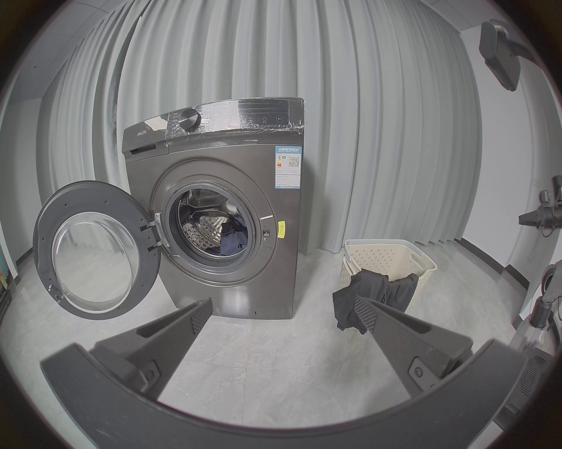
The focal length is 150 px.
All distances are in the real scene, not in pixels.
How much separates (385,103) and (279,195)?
3.514 ft

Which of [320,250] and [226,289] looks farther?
[320,250]

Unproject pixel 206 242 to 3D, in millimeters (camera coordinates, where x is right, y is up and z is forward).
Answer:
(-399, -104, 763)

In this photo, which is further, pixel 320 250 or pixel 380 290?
pixel 320 250

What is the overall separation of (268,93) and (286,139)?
69.6 cm

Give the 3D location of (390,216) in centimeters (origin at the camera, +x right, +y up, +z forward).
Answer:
(90.2, 5.8, 108.6)

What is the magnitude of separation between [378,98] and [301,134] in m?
0.885

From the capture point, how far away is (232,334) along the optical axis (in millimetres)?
559

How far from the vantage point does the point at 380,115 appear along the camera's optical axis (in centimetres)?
74.1

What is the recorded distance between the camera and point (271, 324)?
0.619 metres

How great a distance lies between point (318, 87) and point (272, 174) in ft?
2.497

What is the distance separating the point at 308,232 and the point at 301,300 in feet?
1.544

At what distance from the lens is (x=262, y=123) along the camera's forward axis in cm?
32.3

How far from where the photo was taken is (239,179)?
39.4cm

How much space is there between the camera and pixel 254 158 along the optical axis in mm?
365

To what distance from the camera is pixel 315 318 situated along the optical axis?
0.647 metres

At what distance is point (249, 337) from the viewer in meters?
0.554

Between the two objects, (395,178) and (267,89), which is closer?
(267,89)

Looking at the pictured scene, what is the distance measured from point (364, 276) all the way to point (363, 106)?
103.1cm

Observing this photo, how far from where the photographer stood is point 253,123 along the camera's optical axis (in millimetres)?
323

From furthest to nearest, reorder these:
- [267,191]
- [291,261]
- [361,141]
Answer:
[361,141] > [291,261] > [267,191]

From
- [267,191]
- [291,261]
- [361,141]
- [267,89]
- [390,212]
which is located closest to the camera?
[267,191]

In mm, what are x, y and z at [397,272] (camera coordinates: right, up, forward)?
(622, -261, 669)
